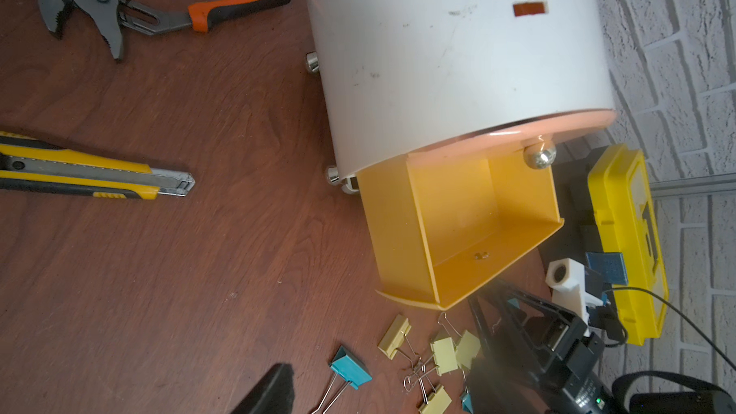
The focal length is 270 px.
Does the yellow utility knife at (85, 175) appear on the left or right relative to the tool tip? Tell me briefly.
Left.
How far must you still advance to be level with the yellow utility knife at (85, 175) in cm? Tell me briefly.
13.5 cm in the pointing direction.
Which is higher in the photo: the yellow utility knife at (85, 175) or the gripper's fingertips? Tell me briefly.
In the photo, the yellow utility knife at (85, 175) appears higher than the gripper's fingertips.
